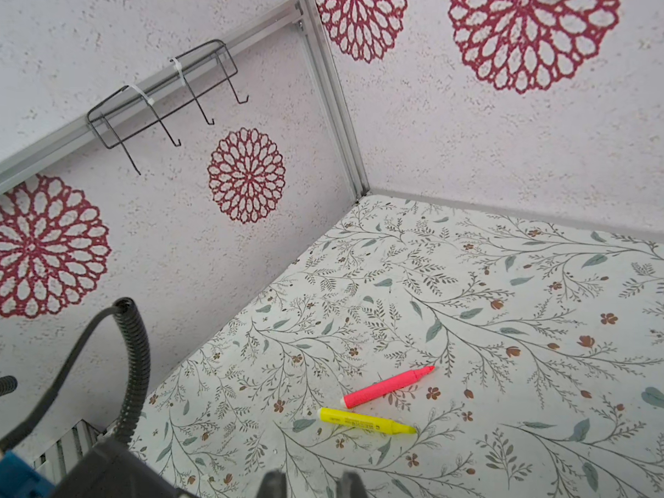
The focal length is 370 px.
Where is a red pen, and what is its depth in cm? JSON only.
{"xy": [409, 376], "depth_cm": 45.5}
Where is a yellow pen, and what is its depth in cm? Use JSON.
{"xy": [333, 415], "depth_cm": 45.6}
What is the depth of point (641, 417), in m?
0.34
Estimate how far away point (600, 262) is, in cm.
47.6
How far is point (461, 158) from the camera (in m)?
0.66
